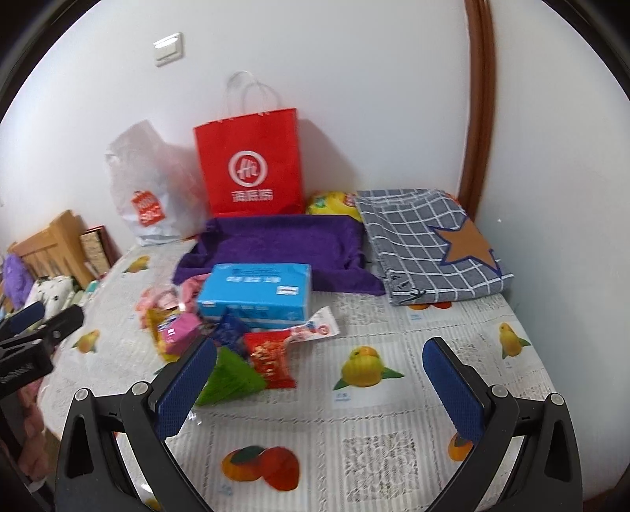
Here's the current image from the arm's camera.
### What's the camera's distance to the point at [460, 381], in mm? Roughly is fine.
71

### distance from camera to the point at [435, 192], in mm? Roughly is fine.
527

### How far is the point at [169, 176] from where the picture was taken, in mm? Roughly is fine.
458

### Which has the lower depth value, the point at [390, 237] or the point at [406, 149]?
point at [390, 237]

### Judge whether the point at [274, 455] lies more than 300mm away from the camera. Return a boolean.
false

### how far is the point at [390, 237] from the point at [460, 381] in real life
In mm, please. Roughly is fine.
403

### how far away is the point at [311, 215] from the camera in this shot
In mm, please. Roughly is fine.
545

### I want to know how far the point at [311, 215] is from the point at [406, 149]. In mm, please. Roughly is fine.
316

